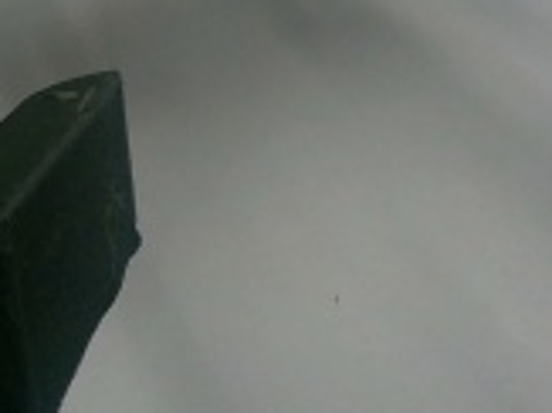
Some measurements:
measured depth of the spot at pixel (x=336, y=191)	22.7 centimeters
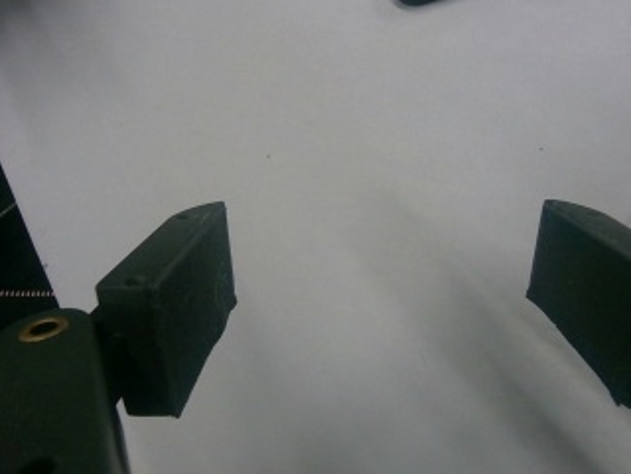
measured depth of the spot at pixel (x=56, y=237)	22.0 centimeters
